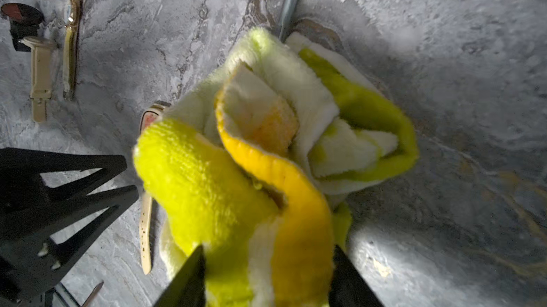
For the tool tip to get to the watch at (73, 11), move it 23.0 cm to the left, 8.0 cm up and 23.6 cm forward.
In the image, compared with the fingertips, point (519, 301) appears lower.
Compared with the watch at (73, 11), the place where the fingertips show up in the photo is lower.
